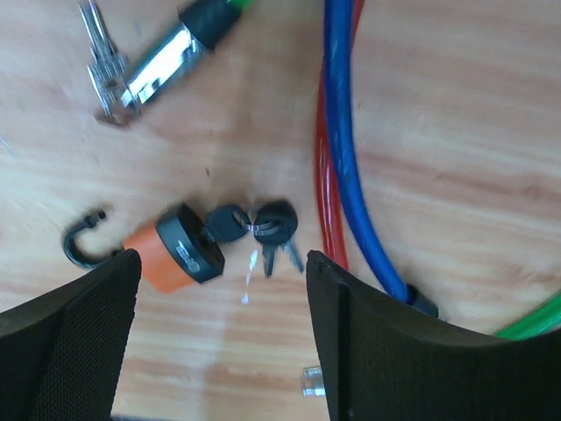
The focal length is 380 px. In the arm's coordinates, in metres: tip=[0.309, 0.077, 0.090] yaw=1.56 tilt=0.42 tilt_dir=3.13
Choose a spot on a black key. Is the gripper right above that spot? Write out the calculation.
Black key: pixel (227, 219)
Going straight down, the gripper lands at: (228, 189)
Offset right in the picture ≈ 0.000 m
Offset up in the picture ≈ -0.011 m
Picture right, in the arm's axes = (cos(yaw), sin(yaw)) = (cos(1.56), sin(1.56)) = (0.011, 1.000)
Picture up, in the arm's axes = (-sin(yaw), cos(yaw)) = (-1.000, 0.011)
Move = offset right · picture right + offset up · picture up = 0.000 · (0.011, 1.000) + (-0.011) · (-1.000, 0.011) = (0.011, 0.000) m
Target = tip + move = (0.309, 0.077) + (0.011, 0.000) = (0.320, 0.077) m
Distance to move = √(0.011² + 0.000²) = 0.011 m
Lined up (within 0.02 m)? 0.011 < 0.02, so yes
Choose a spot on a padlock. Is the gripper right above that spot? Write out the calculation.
Padlock: pixel (181, 254)
Going straight down, the gripper lands at: (228, 189)
Offset right in the picture ≈ -0.026 m
Offset up in the picture ≈ -0.028 m
Picture right, in the arm's axes = (cos(yaw), sin(yaw)) = (cos(1.56), sin(1.56)) = (0.011, 1.000)
Picture up, in the arm's axes = (-sin(yaw), cos(yaw)) = (-1.000, 0.011)
Move = offset right · picture right + offset up · picture up = -0.026 · (0.011, 1.000) + (-0.028) · (-1.000, 0.011) = (0.028, -0.026) m
Target = tip + move = (0.309, 0.077) + (0.028, -0.026) = (0.337, 0.051) m
Distance to move = √(0.028² + (-0.026)²) = 0.038 m
Lined up (within 0.02 m)? 0.038 ≥ 0.02, so no
